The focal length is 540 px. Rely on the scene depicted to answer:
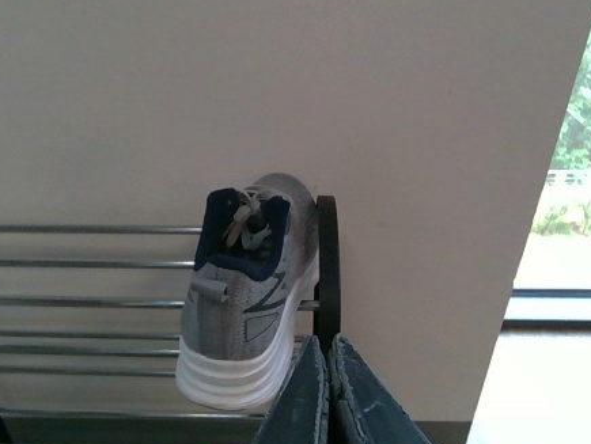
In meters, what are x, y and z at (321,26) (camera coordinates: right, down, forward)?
(0.024, -0.181, 0.503)

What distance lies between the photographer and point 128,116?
0.549 metres

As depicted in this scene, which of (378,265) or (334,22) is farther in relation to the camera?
(378,265)

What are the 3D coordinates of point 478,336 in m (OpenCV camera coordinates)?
(0.242, 0.151, 0.715)

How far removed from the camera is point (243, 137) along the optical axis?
1.840 ft

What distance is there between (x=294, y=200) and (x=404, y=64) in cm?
17.1

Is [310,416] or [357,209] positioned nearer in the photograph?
[310,416]

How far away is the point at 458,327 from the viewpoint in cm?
70.7

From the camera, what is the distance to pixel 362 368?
8.7 centimetres

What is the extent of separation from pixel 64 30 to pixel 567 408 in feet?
3.353

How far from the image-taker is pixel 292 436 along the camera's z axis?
0.234 ft

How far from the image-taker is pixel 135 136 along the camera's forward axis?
56.1cm

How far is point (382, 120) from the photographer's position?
1.812 feet

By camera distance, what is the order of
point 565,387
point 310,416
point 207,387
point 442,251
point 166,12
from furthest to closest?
point 565,387
point 442,251
point 166,12
point 207,387
point 310,416

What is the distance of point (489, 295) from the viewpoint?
26.67 inches

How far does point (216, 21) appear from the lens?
49.9 cm

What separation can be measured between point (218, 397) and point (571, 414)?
2.856ft

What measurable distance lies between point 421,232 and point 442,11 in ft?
0.791

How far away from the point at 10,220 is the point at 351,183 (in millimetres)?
393

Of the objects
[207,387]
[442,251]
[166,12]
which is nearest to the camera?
[207,387]

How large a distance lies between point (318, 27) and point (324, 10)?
0.016 meters

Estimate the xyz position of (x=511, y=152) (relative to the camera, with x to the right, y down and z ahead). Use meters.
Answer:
(0.227, -0.073, 0.573)

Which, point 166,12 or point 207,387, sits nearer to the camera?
point 207,387
